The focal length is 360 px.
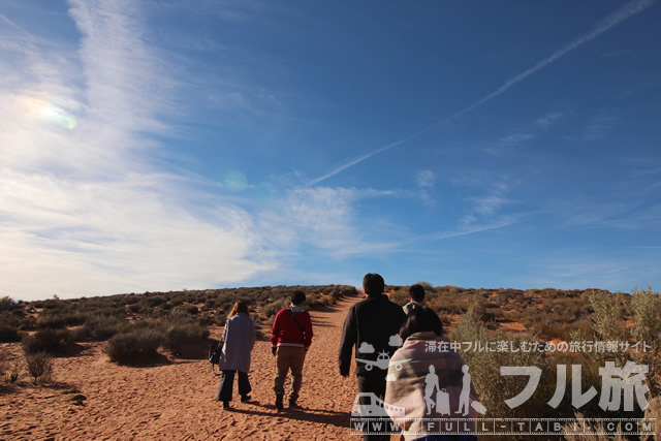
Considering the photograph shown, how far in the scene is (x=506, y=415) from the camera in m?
4.98

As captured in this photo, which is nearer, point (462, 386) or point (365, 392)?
point (462, 386)

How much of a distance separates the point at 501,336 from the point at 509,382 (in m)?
1.59

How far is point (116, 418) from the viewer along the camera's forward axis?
22.9 feet

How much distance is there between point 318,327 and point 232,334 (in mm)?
14482

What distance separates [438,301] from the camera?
25.3m

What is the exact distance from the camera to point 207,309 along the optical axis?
2659 centimetres

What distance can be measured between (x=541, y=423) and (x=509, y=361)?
824 millimetres

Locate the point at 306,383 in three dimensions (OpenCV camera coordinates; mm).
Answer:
(-627, 4216, 9227)

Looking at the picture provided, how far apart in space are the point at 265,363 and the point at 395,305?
9870mm

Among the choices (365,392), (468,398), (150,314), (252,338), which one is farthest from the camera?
(150,314)

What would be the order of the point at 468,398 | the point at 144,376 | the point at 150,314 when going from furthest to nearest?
the point at 150,314 → the point at 144,376 → the point at 468,398

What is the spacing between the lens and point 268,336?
1830 centimetres

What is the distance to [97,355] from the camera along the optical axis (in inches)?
521

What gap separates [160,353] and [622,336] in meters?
14.0

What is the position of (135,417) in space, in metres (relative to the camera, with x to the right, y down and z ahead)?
(-3.82, 3.87, 7.00)

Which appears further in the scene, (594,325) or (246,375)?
(246,375)

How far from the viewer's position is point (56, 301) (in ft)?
99.5

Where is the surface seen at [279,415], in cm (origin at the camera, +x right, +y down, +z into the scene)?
(-95, 361, 661)

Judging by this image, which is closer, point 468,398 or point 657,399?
point 468,398

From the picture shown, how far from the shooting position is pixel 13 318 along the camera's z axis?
59.2ft

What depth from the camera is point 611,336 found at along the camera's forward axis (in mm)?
5312

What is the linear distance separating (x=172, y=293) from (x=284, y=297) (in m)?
16.1
